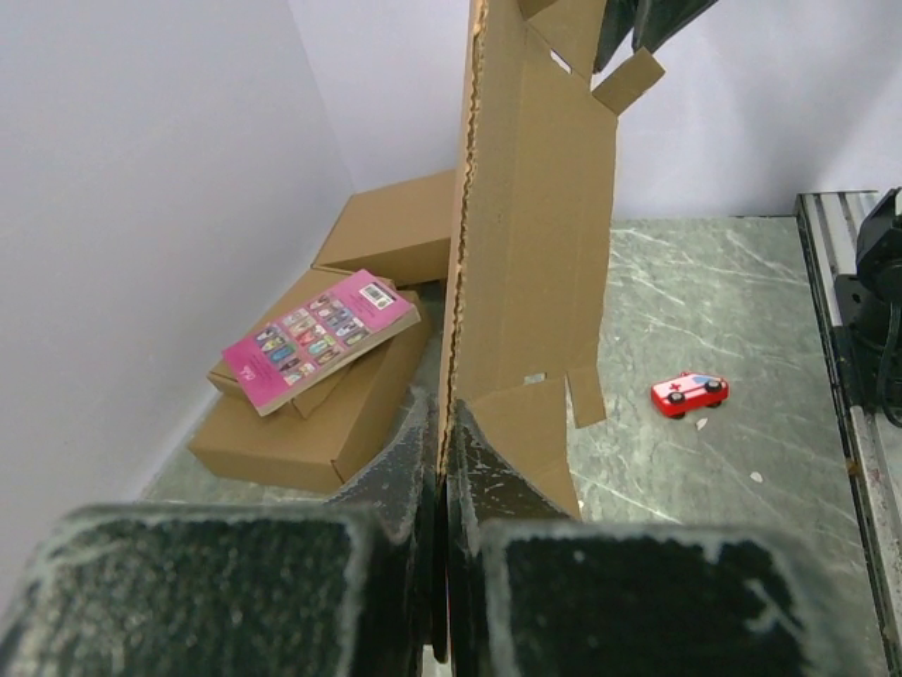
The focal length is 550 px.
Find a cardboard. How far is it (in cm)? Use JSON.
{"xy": [312, 454], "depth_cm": 54.5}
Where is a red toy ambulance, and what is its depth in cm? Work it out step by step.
Pixel: (691, 391)
Edge pixels: (656, 403), (724, 381)
Size in pixels = sqrt((724 - 656)^2 + (403 - 381)^2) = 71 px
Physical size ≈ 7.0 cm
Distance from the camera = focal length * physical size / size in pixels = 550 * 7.0 / 71 = 54.2 cm
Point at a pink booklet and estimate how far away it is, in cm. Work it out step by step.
Pixel: (358, 313)
Edge pixels: (241, 384), (393, 290)
Size in pixels = sqrt((393 - 241)^2 + (384 - 290)^2) = 179 px
Physical size ≈ 19.7 cm
Distance from the camera = focal length * physical size / size in pixels = 550 * 19.7 / 179 = 60.5 cm
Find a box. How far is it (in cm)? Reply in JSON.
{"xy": [392, 229], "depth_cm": 73.0}
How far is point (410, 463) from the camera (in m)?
0.098
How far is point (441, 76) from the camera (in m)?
0.814
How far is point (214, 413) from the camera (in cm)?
61.6
